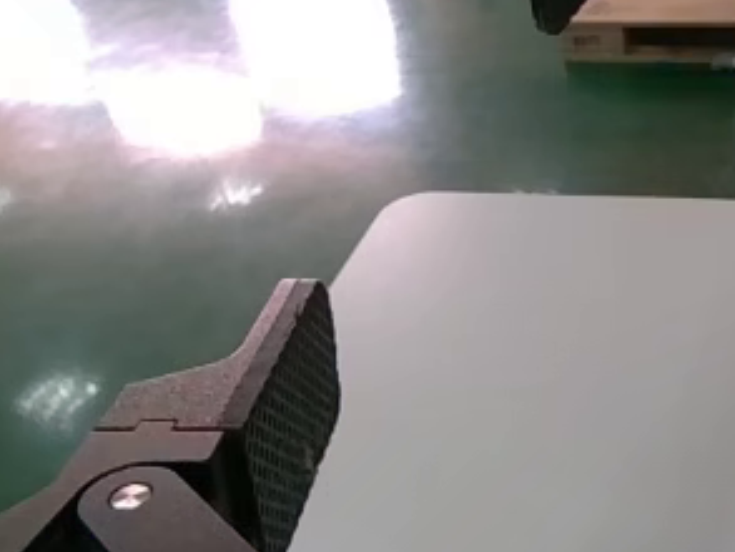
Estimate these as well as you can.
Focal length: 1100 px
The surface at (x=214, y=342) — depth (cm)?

roughly 213.7 cm

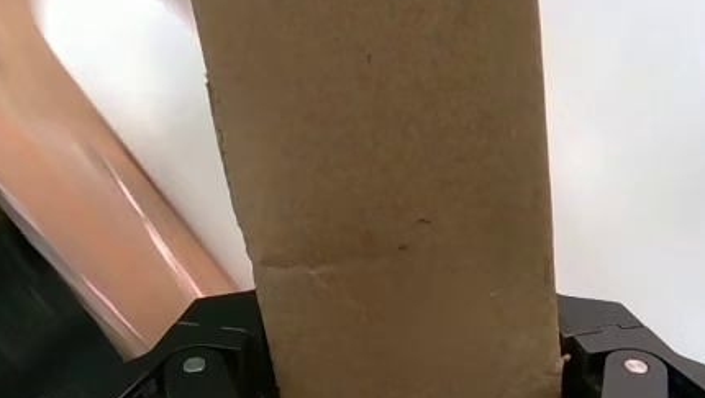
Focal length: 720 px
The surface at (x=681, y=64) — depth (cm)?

roughly 43.8 cm

